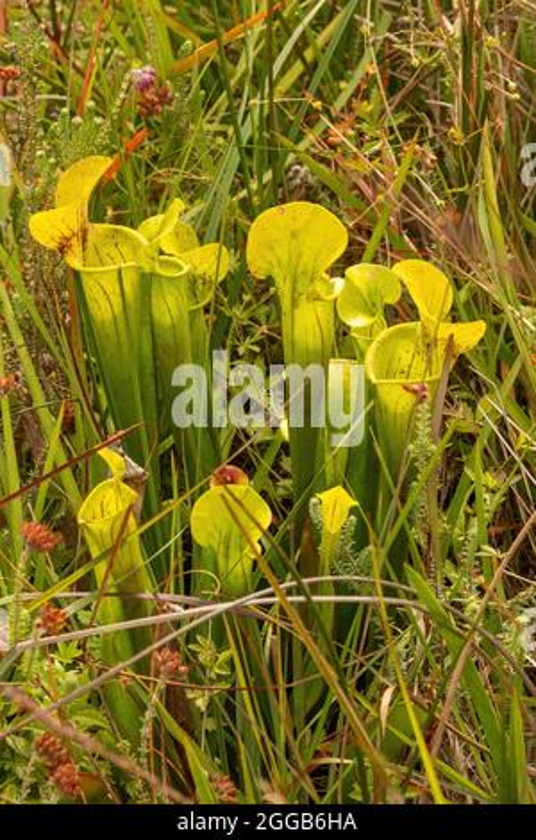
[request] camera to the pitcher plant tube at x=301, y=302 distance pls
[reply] 200.6 cm or so.
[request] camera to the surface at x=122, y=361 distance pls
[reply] 203.9 cm or so.
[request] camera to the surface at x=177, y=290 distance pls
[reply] 199.3 cm or so.
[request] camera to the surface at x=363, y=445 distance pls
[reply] 200.9 cm or so.
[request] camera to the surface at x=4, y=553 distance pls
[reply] 212.6 cm or so.
